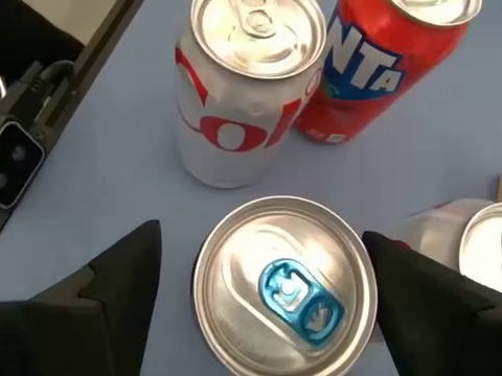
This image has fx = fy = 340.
### Is it true that the silver-topped Coke can at pixel (499, 241) is anywhere but the right half of the image? Answer in JSON.
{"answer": "no"}

### The gripper is over the red can at pixel (394, 37) and must go to the silver-topped Coke can at pixel (499, 241). Which way across the image should it move, left or right? Answer in JSON.
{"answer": "right"}

### If the arm jogs its gripper a bit to the right in the camera image, does that move it toward or away from the red can at pixel (394, 37)? Answer in JSON.
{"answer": "toward"}

### If your eyes travel down the frame, which of the red can at pixel (394, 37) or the silver-topped Coke can at pixel (499, 241) is the final one they meet? Answer in JSON.
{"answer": "the silver-topped Coke can"}

